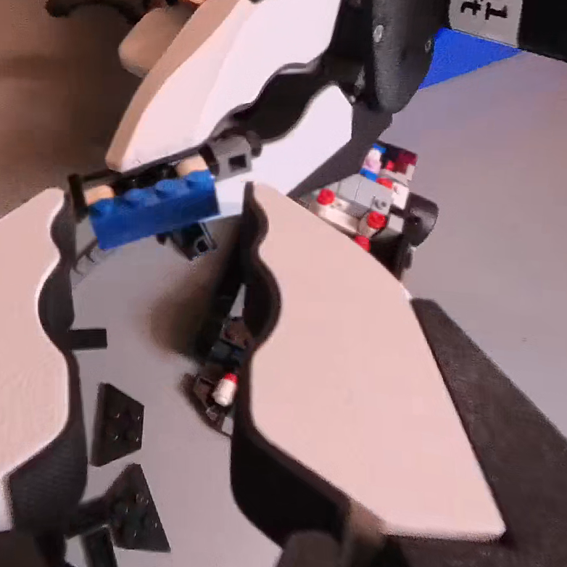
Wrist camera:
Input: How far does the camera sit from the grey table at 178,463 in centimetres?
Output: 22.5 cm
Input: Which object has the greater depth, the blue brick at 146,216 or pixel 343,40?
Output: pixel 343,40
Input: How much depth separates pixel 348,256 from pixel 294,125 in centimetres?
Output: 7.1 cm
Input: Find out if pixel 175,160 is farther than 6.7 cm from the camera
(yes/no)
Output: yes
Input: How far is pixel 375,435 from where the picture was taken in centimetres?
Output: 7.8 cm
